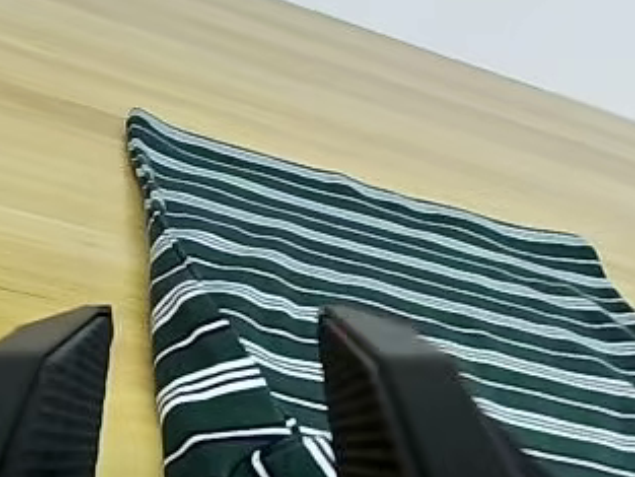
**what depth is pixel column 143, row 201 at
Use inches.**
10.9

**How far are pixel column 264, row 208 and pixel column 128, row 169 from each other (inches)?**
2.8

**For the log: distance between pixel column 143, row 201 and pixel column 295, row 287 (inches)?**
3.2

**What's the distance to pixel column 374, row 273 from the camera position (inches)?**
12.1

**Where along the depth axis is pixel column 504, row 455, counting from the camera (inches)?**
2.6

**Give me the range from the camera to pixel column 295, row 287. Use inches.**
10.4

